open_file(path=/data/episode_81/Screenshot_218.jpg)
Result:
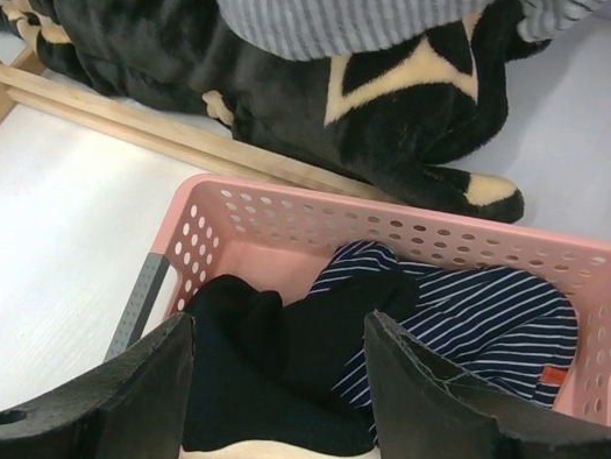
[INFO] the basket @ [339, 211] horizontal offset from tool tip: 4 cm to the right
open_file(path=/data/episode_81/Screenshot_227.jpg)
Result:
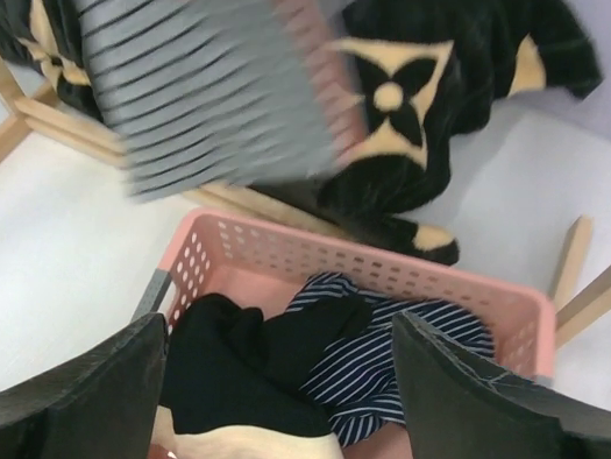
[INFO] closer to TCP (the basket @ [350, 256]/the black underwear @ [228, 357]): The black underwear
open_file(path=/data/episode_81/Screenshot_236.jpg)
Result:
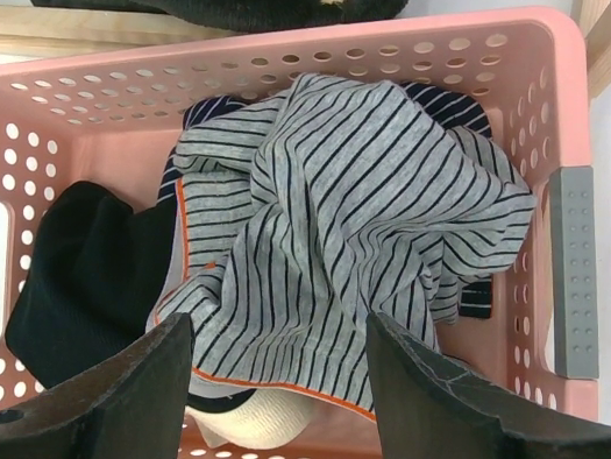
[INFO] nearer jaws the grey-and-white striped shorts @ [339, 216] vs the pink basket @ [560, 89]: The grey-and-white striped shorts
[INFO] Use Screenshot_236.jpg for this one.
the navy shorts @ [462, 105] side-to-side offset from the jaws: 9 cm to the right
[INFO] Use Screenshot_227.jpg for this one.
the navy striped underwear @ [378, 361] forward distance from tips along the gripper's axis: 9 cm
